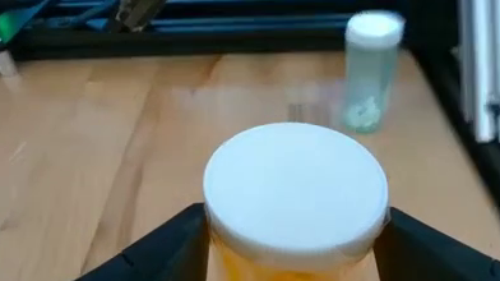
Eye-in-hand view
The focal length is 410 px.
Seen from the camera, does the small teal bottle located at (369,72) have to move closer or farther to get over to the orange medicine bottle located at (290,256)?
closer
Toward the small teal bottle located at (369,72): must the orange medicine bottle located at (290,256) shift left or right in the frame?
right
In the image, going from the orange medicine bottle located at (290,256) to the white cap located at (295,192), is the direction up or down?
up
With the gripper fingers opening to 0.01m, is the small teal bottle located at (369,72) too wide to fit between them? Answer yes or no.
Yes.
